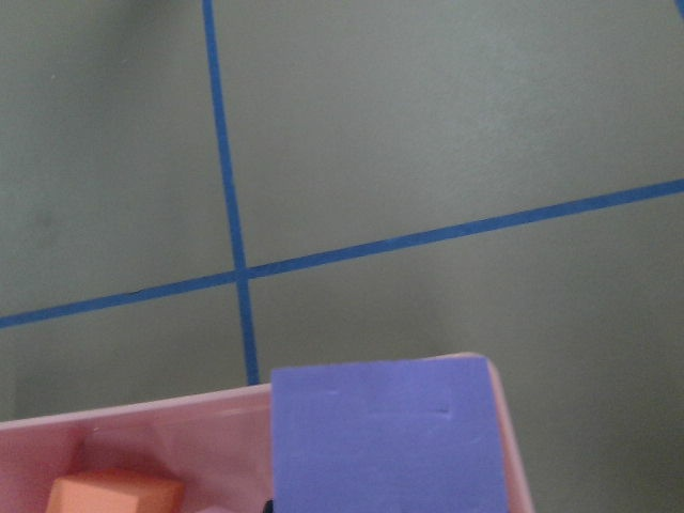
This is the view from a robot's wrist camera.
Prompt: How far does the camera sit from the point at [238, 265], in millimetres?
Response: 397

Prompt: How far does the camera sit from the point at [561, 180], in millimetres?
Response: 371

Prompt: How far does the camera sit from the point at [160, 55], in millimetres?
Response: 469

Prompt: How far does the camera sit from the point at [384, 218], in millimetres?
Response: 387

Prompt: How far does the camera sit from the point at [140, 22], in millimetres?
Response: 484

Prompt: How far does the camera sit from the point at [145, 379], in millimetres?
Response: 386

